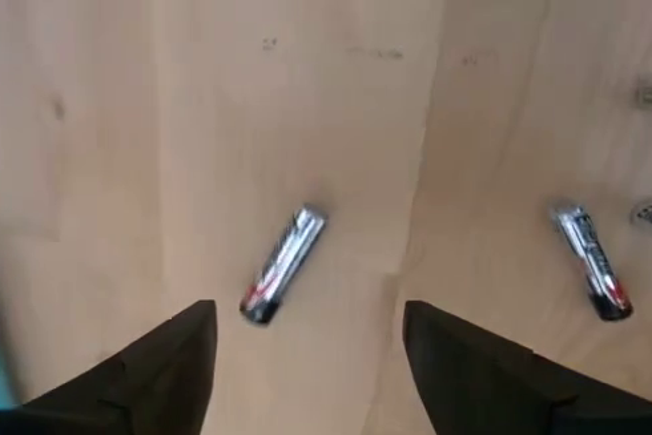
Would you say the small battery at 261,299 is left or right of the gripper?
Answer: Left.
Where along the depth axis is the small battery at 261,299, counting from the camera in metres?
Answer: 0.164 m.
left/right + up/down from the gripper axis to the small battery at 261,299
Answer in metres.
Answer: Left: 0.018 m, down: 0.021 m.
